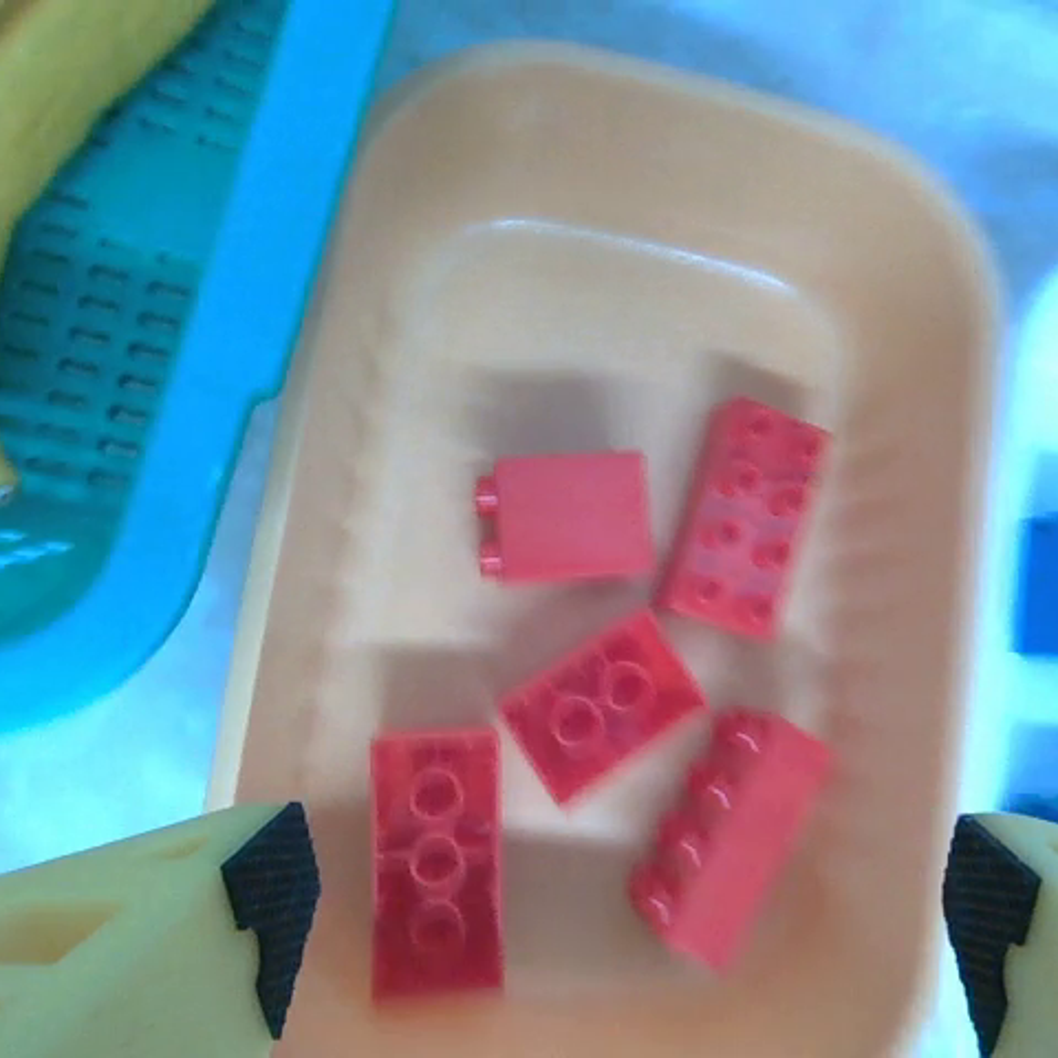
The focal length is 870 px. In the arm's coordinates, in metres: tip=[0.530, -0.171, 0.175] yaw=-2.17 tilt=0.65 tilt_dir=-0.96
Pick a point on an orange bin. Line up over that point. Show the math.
Orange bin: pixel (591, 243)
Going straight down, the gripper lands at: (498, 743)
Offset right in the image ≈ 0.025 m
Offset up in the image ≈ 0.144 m
Image right, in the arm's axes = (cos(yaw), sin(yaw)) = (cos(-2.17), sin(-2.17)) = (-0.564, -0.826)
Image up, in the arm's axes = (-sin(yaw), cos(yaw)) = (0.826, -0.564)
Move = offset right × image right + offset up × image up = 0.025 × (-0.564, -0.826) + 0.144 × (0.826, -0.564) = (0.105, -0.102) m
New position = tip + move = (0.530, -0.171) + (0.105, -0.102) = (0.635, -0.273) m
Distance to move = √(0.105² + (-0.102)²) = 0.146 m
Lined up to begin with (within 0.02 m)? 0.146 ≥ 0.02, so no
